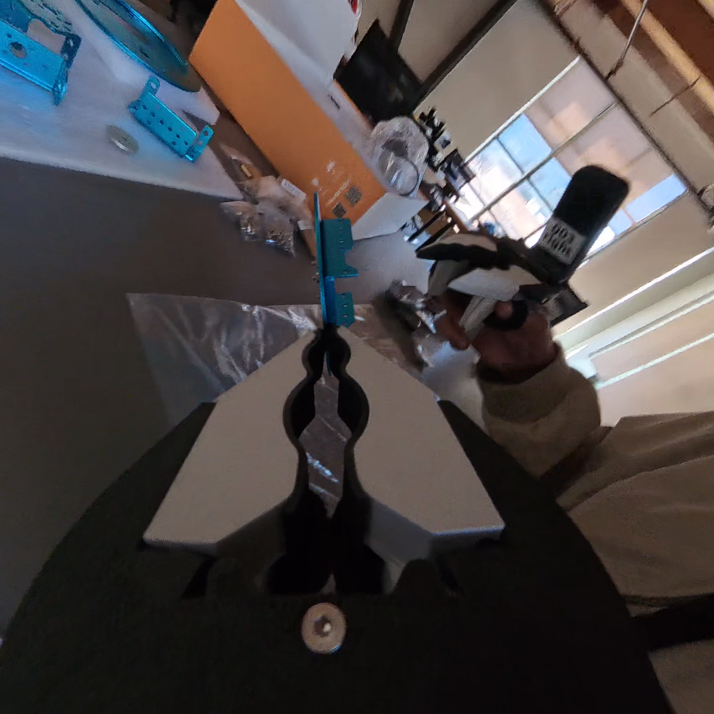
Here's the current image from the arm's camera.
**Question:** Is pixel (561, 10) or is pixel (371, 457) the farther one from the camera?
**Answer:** Pixel (561, 10).

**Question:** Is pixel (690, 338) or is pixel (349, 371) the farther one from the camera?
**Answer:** Pixel (690, 338).

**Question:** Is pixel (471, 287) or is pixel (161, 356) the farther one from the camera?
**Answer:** Pixel (471, 287).

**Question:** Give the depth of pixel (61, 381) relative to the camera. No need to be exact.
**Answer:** 15 centimetres.

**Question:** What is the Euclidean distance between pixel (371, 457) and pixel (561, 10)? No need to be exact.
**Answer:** 711 centimetres.

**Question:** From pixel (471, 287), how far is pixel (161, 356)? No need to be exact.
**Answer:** 23 centimetres.

